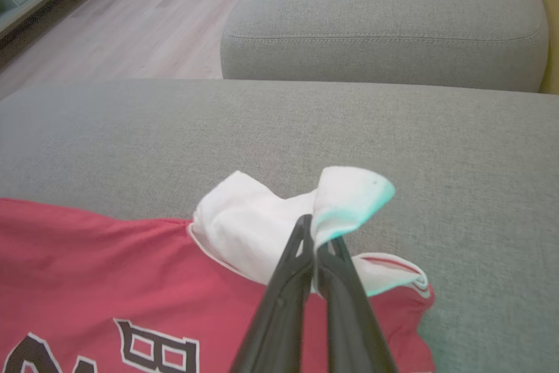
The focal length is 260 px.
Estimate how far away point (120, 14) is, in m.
1.513
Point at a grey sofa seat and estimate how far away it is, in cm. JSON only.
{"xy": [454, 36], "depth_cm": 37.5}
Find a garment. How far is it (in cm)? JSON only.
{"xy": [103, 296], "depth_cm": 19.2}
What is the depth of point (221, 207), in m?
0.153
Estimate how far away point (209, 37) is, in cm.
117.1
